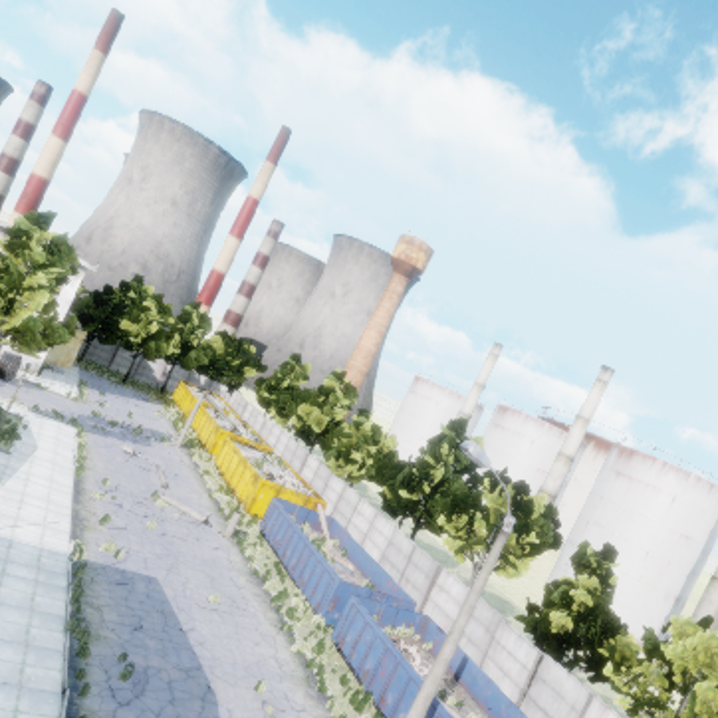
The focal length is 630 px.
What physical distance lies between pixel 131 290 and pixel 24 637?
226 feet

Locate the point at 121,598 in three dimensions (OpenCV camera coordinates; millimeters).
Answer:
(-8377, 8623, 22374)

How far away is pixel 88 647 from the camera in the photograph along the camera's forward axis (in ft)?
58.8

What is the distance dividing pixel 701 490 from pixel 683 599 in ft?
36.9

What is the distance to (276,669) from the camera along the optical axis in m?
22.0

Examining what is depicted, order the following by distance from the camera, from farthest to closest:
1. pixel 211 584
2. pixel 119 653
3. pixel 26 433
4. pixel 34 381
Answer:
pixel 34 381 → pixel 26 433 → pixel 211 584 → pixel 119 653

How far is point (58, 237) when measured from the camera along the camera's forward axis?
125 feet

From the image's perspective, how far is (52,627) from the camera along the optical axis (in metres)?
18.7

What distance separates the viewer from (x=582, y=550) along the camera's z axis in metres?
34.9

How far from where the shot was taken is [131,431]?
1962 inches

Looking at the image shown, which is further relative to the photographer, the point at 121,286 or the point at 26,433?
the point at 121,286

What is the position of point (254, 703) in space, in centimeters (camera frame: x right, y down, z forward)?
(-323, 1084, 1909)

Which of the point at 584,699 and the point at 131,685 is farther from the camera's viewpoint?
the point at 584,699

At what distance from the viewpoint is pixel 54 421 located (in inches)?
1669

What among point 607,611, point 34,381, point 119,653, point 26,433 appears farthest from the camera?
point 34,381

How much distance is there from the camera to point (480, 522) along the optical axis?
120ft

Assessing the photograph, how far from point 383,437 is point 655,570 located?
2937cm

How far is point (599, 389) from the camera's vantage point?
71.3m

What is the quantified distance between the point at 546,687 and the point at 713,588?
3264 cm

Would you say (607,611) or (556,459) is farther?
(556,459)

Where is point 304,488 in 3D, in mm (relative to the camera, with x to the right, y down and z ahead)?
(-3675, 9242, 43594)

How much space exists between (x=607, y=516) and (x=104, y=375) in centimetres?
5512

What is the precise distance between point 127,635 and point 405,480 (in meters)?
24.1
